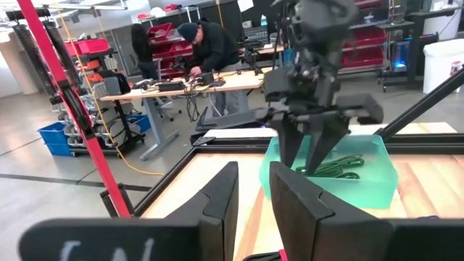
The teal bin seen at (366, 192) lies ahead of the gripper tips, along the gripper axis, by 262 millimeters.
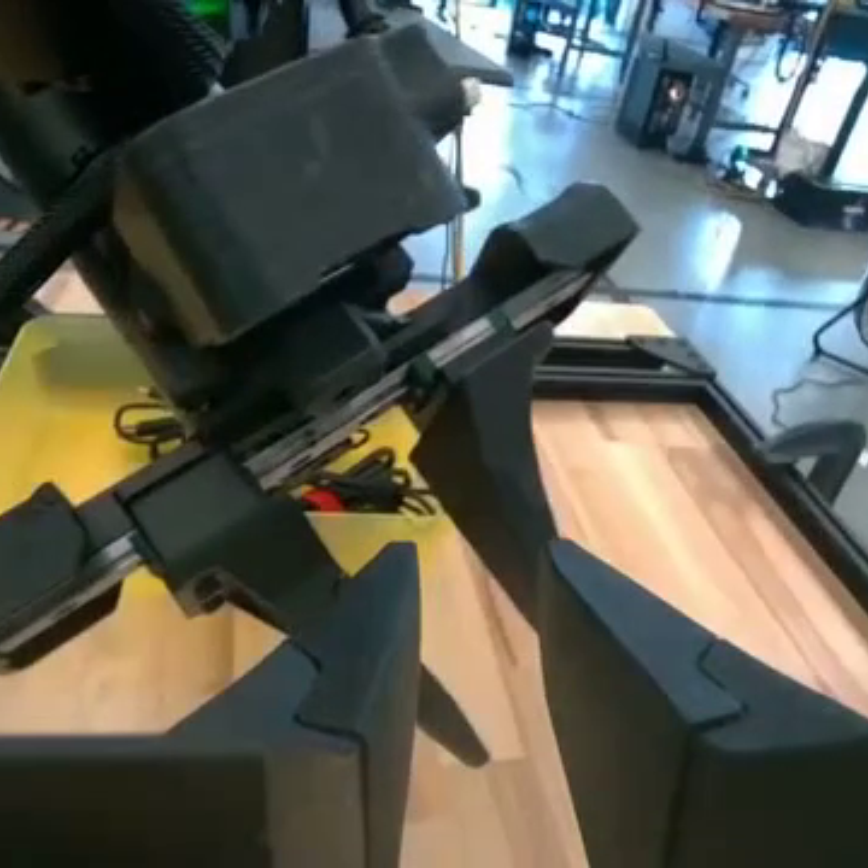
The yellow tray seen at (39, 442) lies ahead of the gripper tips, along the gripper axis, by 355 millimeters.
